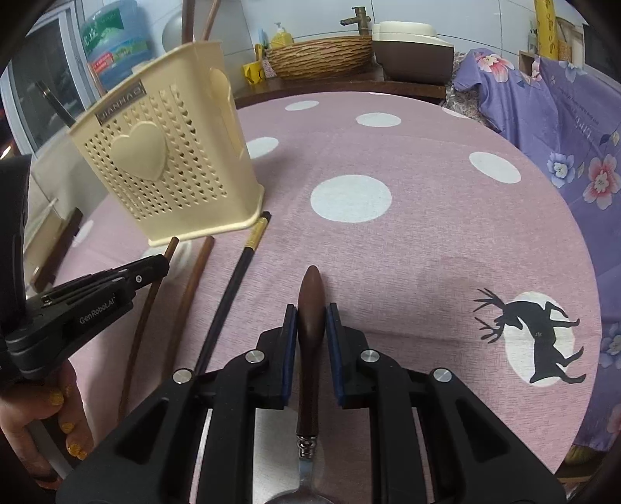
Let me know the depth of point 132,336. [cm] 15
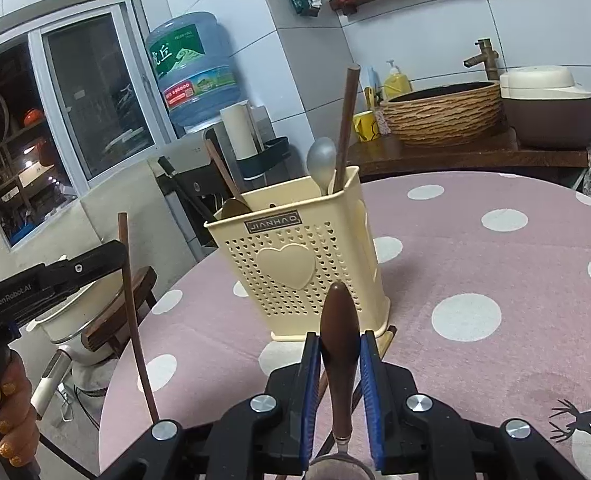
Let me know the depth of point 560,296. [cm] 24
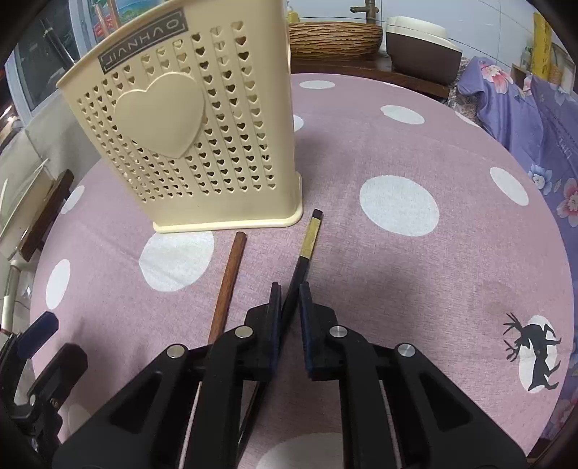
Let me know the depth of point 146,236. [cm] 17
